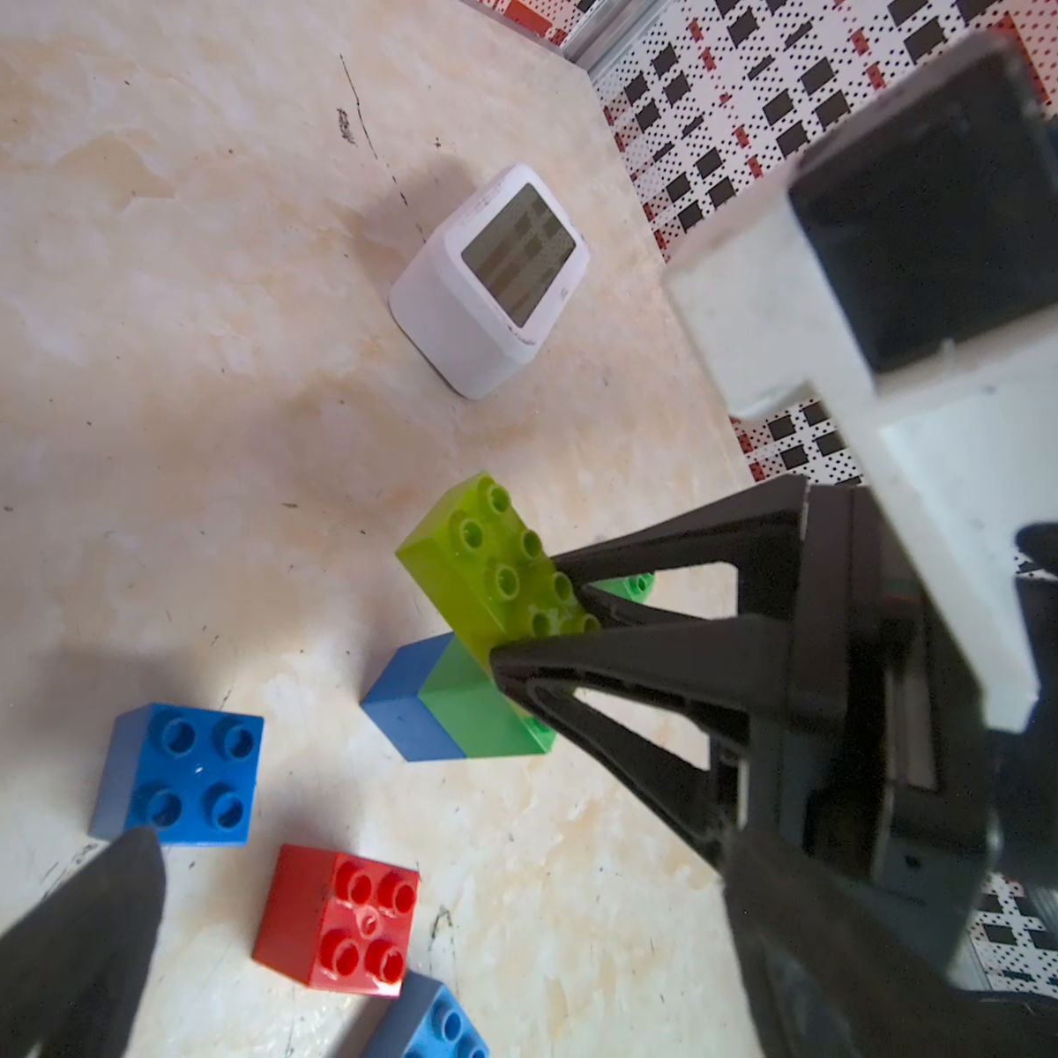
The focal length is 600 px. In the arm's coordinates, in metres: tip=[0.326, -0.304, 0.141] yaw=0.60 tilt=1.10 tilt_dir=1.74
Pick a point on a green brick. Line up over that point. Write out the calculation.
Green brick: at (473, 556)
Where the gripper would land: (230, 857)
Offset right in the image ≈ 0.032 m
Offset up in the image ≈ 0.069 m
Image right, in the arm's axes = (cos(yaw), sin(yaw)) = (cos(0.60), sin(0.60)) = (0.825, 0.565)
Image up, in the arm's axes = (-sin(yaw), cos(yaw)) = (-0.565, 0.825)
Move = offset right × image right + offset up × image up = 0.032 × (0.825, 0.565) + 0.069 × (-0.565, 0.825) = (-0.013, 0.075) m
Goal = tip + move = (0.326, -0.304) + (-0.013, 0.075) = (0.313, -0.229) m
Distance to move = √((-0.013)² + 0.075²) = 0.076 m
Lined up before the move (within 0.02 m)? 0.076 ≥ 0.02, so no
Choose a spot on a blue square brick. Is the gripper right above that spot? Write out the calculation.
Blue square brick: at (426, 1026)
Where the gripper would land: (230, 857)
Offset right in the image ≈ 0.084 m
Offset up in the image ≈ -0.048 m
Image right, in the arm's axes = (cos(yaw), sin(yaw)) = (cos(0.60), sin(0.60)) = (0.825, 0.565)
Image up, in the arm's axes = (-sin(yaw), cos(yaw)) = (-0.565, 0.825)
Move = offset right × image right + offset up × image up = 0.084 × (0.825, 0.565) + (-0.048) × (-0.565, 0.825) = (0.096, 0.008) m
Goal = tip + move = (0.326, -0.304) + (0.096, 0.008) = (0.422, -0.296) m
Distance to move = √(0.096² + 0.008²) = 0.096 m
Lined up (within 0.02 m)? 0.096 ≥ 0.02, so no
